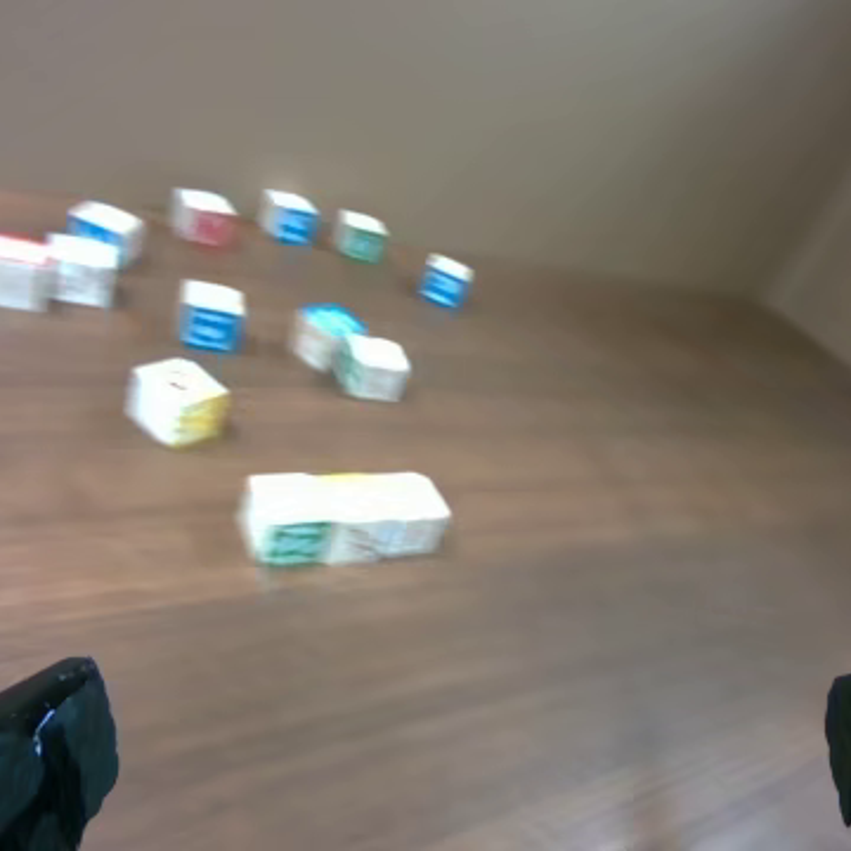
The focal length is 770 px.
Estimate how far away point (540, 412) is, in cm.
56.9
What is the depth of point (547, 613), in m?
0.40
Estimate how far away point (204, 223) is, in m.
0.57
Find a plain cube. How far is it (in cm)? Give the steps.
Pixel: (86, 261)
Edges: (75, 303), (85, 240)
Size in pixels = sqrt((85 - 75)^2 + (303 - 240)^2) = 64 px
True size: about 3.8 cm
Distance = focal length * true size / size in pixels = 770 * 3.8 / 64 = 45.7 cm
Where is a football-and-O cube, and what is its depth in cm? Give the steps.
Pixel: (5, 270)
Edges: (6, 305), (16, 237)
Size in pixels = sqrt((16 - 6)^2 + (305 - 237)^2) = 69 px
True size: about 3.8 cm
Distance = focal length * true size / size in pixels = 770 * 3.8 / 69 = 42.4 cm
